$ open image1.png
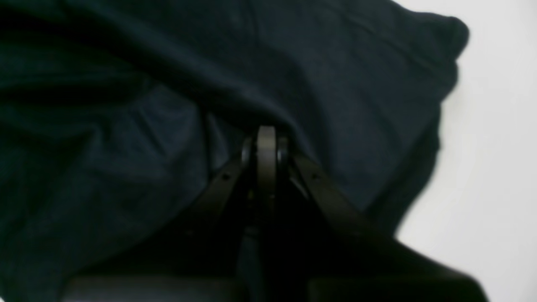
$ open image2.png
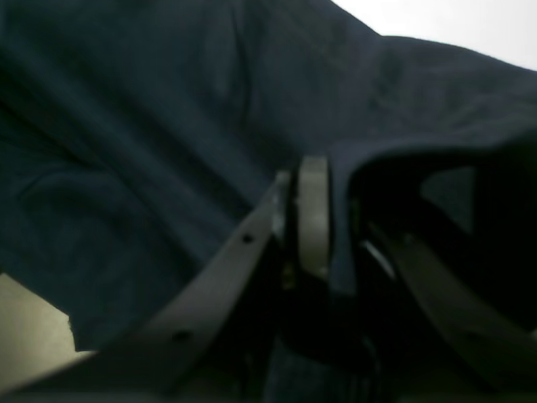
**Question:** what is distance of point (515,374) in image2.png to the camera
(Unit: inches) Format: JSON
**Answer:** {"value_in": 1.8}

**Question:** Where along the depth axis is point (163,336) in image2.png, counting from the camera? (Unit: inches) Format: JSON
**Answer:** {"value_in": 2.4}

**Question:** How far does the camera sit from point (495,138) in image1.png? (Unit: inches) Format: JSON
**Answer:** {"value_in": 8.3}

